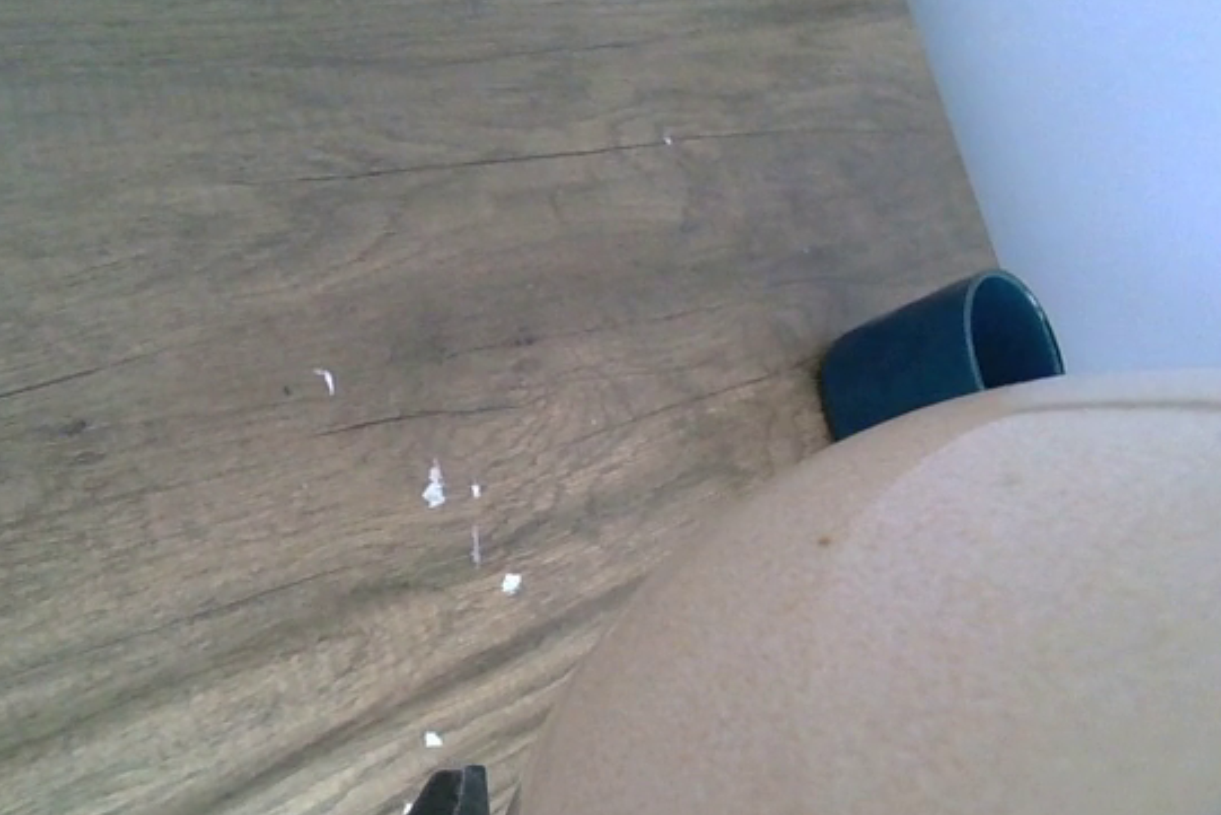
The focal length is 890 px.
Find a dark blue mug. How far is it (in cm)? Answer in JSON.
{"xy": [912, 362], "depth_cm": 41.4}
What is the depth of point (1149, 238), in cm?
59.2
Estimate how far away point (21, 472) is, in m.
0.240
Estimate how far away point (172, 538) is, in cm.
26.0
